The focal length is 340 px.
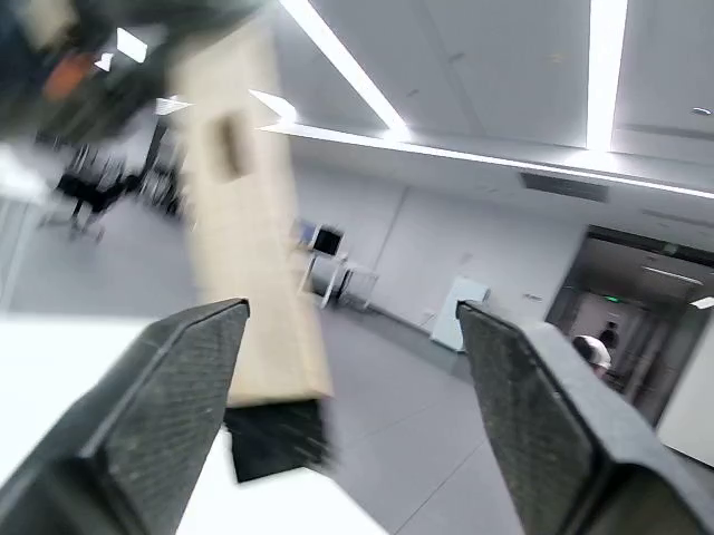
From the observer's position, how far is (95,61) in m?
0.169

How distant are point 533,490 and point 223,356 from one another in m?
0.077

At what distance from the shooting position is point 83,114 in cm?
18.2

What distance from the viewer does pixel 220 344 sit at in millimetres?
88

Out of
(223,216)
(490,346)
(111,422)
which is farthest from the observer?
(223,216)

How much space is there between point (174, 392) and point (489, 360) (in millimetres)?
69

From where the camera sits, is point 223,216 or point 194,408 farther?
point 223,216

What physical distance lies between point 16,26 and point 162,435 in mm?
200

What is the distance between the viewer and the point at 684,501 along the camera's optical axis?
0.048 metres

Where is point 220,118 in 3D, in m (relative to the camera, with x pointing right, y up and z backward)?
(-0.063, 0.078, -0.158)

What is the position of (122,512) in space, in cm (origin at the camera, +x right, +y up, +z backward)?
(-4.2, -4.1, -6.1)

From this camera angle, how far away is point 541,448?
2.57 inches

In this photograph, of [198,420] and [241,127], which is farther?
[241,127]

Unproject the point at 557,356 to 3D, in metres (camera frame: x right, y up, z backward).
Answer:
(0.039, -0.013, -0.066)

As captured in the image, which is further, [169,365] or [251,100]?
[251,100]

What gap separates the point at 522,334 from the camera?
0.228ft

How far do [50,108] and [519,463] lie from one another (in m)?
0.254

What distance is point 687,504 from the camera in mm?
47

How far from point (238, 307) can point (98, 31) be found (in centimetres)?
17.1

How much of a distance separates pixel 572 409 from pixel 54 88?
0.249m

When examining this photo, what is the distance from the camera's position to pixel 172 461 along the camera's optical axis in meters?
0.070

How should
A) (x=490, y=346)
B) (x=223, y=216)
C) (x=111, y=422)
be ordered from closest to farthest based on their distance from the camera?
(x=111, y=422) → (x=490, y=346) → (x=223, y=216)

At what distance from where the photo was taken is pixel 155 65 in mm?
172
